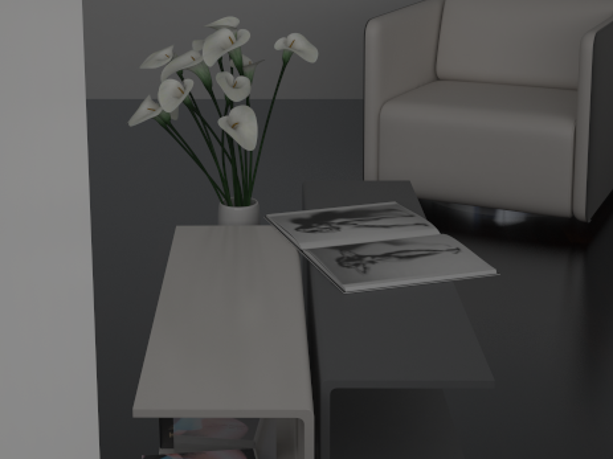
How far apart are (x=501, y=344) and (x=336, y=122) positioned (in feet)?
8.17

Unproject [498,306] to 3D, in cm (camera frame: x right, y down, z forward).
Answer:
(52, 20, 325)

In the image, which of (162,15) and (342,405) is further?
(162,15)

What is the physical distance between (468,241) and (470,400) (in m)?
1.11

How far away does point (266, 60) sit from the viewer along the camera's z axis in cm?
578

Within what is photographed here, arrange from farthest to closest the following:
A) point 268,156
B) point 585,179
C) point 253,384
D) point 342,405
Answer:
1. point 268,156
2. point 585,179
3. point 342,405
4. point 253,384

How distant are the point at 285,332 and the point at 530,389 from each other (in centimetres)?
77

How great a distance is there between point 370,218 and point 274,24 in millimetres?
3023

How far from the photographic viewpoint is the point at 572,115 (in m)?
3.76

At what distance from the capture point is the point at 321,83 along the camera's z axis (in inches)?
229

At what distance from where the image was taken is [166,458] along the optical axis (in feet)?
7.68

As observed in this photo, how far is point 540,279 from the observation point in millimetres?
3443

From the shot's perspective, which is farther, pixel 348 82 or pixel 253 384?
pixel 348 82

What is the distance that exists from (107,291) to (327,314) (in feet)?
3.74

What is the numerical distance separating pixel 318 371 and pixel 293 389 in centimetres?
16

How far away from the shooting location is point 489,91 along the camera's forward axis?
414 centimetres

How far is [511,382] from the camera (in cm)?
280

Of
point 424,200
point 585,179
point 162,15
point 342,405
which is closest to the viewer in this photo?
point 342,405

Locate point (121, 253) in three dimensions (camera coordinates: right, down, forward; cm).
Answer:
(-58, 7, 363)

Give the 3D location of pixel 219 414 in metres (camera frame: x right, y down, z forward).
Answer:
(-0.15, 0.30, 1.96)

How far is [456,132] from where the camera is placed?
384 cm

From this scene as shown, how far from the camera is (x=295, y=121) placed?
17.6ft

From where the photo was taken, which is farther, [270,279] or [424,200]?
[424,200]
